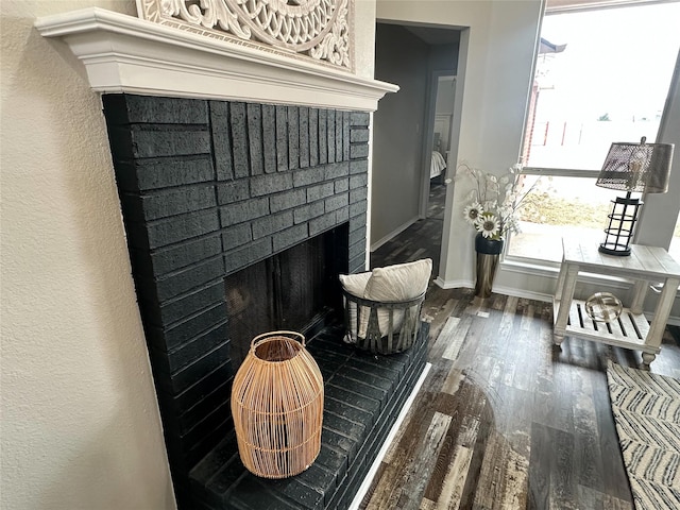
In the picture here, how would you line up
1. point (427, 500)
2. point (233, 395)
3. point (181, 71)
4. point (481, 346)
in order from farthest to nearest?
point (481, 346)
point (427, 500)
point (233, 395)
point (181, 71)

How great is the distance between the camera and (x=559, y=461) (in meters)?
1.64

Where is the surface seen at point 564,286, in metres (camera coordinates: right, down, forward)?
(1.38, 0.19, 2.39)

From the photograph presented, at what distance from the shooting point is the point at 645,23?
2578 millimetres

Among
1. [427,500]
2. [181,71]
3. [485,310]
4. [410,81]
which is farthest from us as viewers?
[410,81]

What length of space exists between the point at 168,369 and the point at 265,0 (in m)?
1.11

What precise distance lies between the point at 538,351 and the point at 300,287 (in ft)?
5.24

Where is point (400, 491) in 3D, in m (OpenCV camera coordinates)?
(0.23, 0.92, 1.51)

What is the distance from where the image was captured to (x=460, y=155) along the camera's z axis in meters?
3.04

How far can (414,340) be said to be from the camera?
191 cm

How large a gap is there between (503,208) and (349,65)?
180 cm

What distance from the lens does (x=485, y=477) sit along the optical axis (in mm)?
1568

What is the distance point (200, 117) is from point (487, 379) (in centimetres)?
194

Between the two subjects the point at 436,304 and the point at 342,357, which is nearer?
the point at 342,357

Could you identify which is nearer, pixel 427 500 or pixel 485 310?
pixel 427 500

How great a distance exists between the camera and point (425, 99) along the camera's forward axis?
506 cm

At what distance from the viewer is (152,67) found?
0.88 metres

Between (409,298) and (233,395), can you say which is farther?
(409,298)

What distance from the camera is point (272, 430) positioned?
113 cm

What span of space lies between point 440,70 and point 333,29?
3925mm

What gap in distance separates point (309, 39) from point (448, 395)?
5.81 ft

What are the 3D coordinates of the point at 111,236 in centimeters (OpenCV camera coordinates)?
(-57, -5, 97)

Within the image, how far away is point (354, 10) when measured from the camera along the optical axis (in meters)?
1.63
